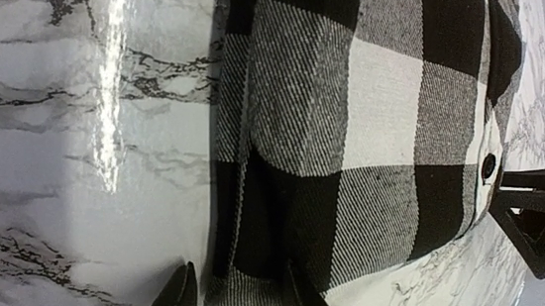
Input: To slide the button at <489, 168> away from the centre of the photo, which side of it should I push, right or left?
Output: left
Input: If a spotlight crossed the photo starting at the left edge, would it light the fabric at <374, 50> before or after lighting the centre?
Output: after
